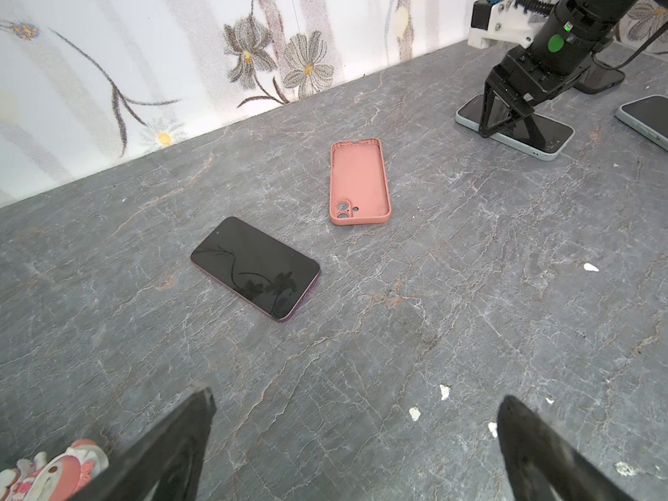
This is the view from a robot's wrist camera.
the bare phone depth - 315 millimetres.
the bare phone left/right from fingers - Left by 104 millimetres.
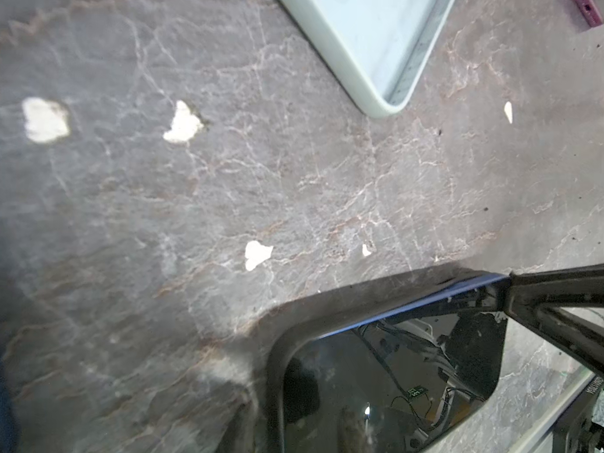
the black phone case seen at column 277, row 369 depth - 95 millimetres.
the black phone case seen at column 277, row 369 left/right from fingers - Left by 6 millimetres.
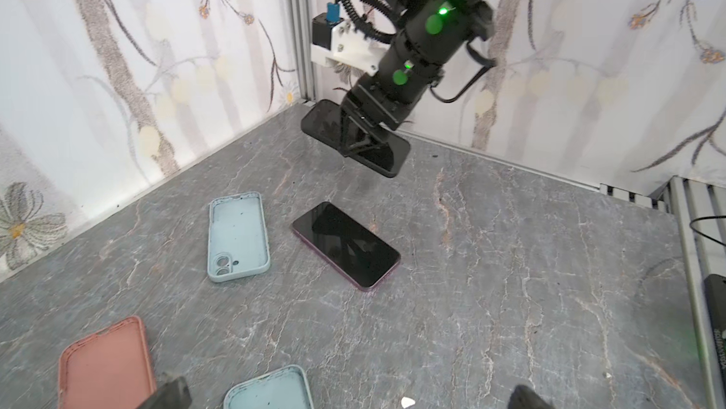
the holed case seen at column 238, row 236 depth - 444 millimetres.
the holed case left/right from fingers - Left by 144 millimetres.
